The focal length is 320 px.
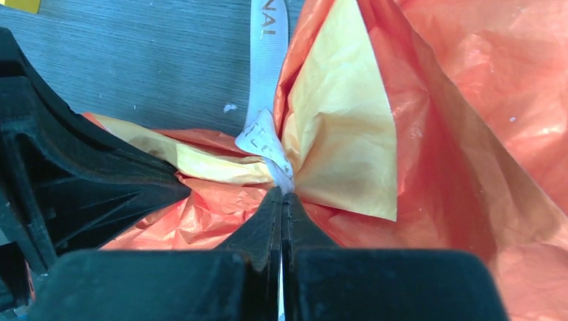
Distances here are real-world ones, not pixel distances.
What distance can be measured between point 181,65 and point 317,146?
0.471ft

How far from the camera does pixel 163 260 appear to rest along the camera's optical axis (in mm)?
34

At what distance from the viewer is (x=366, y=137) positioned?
13.7 cm

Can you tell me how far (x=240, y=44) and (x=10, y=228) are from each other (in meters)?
0.17

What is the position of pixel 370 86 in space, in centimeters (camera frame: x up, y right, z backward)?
(3.2, 3.7, -13.5)

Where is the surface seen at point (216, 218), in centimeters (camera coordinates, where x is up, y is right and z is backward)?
(-3.7, -4.2, -19.9)

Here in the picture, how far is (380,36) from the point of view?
0.536 feet

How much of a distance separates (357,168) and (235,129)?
116mm

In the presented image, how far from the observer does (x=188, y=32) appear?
0.23m

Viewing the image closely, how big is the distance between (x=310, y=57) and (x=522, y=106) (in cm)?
11.3

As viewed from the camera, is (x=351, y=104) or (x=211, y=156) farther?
(x=211, y=156)

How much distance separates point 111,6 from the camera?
245 mm

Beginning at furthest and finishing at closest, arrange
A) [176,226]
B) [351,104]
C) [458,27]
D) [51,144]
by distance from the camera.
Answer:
1. [176,226]
2. [458,27]
3. [351,104]
4. [51,144]

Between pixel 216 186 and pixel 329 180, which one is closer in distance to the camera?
pixel 329 180

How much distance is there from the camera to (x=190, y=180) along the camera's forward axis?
190 millimetres

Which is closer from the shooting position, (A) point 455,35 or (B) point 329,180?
(B) point 329,180

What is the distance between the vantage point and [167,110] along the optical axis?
0.24m

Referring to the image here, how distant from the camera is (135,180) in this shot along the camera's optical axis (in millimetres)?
156

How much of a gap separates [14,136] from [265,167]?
0.330ft

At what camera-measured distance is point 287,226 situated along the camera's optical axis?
0.328 ft

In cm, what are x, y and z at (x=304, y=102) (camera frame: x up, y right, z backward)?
(2.7, 0.9, -14.6)

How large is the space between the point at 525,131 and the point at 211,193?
0.17m

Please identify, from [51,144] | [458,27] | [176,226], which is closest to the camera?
[51,144]
